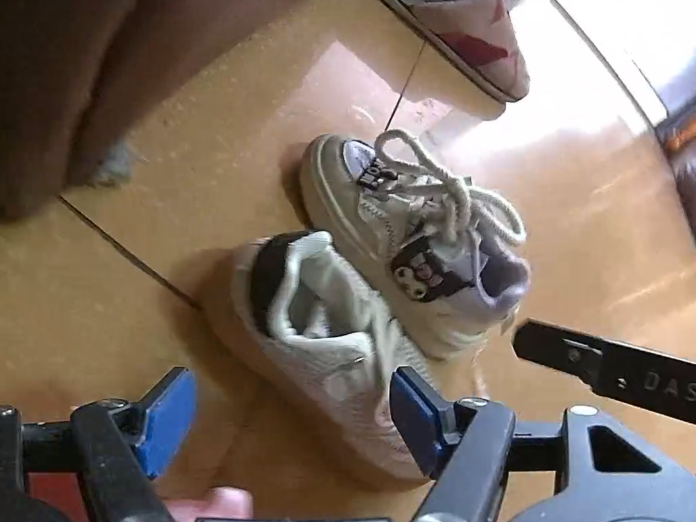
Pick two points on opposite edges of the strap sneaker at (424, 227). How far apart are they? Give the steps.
True span ≈ 14.9 cm
Edges: (348, 138), (506, 323)
Span in pixels = √((506 - 348)² + (323 - 138)²) = 243 px
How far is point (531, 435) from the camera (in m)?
0.089
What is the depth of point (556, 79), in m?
0.895
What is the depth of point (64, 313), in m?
0.207
